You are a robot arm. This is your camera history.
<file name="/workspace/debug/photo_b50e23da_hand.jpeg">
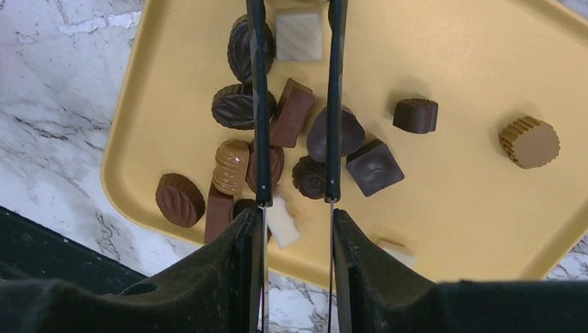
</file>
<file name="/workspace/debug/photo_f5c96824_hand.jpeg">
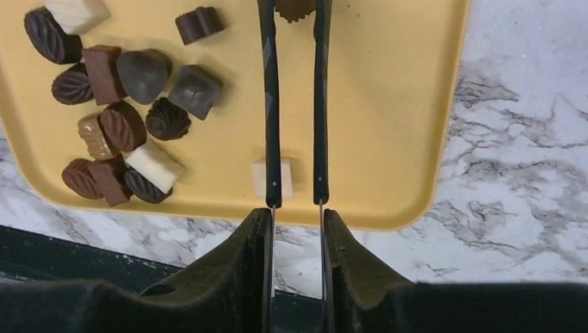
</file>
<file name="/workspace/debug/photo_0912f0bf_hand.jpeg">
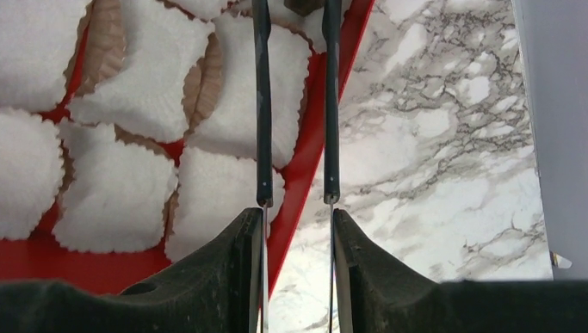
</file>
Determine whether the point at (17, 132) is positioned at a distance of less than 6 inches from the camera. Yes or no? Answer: No
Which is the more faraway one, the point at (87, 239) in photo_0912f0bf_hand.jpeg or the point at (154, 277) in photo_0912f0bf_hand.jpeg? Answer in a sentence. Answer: The point at (87, 239) in photo_0912f0bf_hand.jpeg is further.
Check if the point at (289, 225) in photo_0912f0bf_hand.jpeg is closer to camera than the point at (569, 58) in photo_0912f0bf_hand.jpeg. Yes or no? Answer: Yes
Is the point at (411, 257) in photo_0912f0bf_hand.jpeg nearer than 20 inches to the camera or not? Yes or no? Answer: Yes
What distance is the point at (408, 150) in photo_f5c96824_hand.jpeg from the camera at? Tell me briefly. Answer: Approximately 9.8 inches.
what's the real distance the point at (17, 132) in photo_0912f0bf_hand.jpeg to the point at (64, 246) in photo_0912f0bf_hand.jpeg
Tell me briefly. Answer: Best guess: 2.8 inches.
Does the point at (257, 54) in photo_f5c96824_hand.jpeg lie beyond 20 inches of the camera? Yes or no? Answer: No
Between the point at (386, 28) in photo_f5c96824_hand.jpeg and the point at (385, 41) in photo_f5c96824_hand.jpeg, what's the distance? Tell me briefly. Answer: Roughly 0.3 inches.
